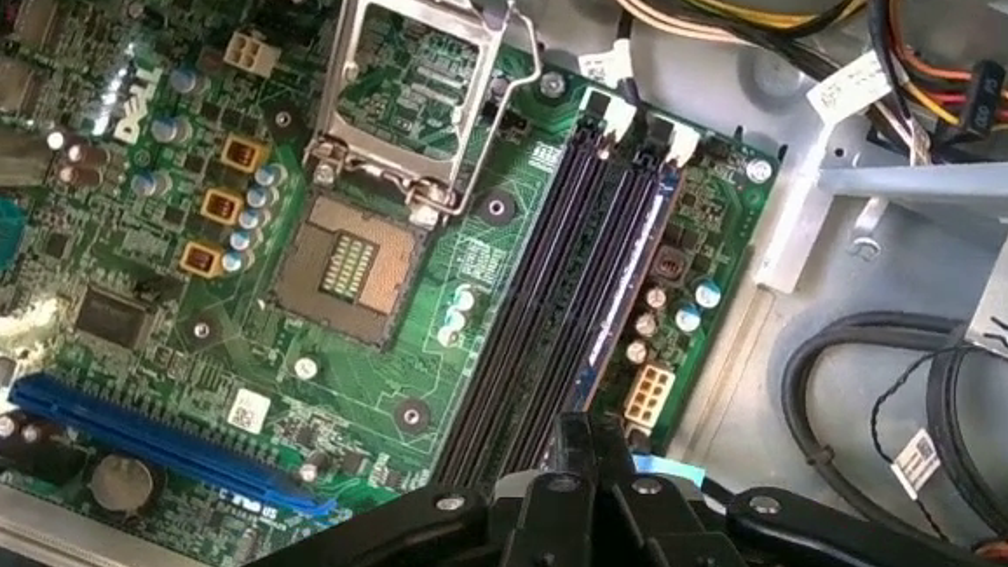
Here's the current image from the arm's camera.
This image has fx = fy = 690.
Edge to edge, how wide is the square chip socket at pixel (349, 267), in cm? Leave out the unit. 4.0
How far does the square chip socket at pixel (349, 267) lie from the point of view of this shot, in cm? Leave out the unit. 22.5
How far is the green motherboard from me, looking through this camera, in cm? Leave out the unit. 22.5
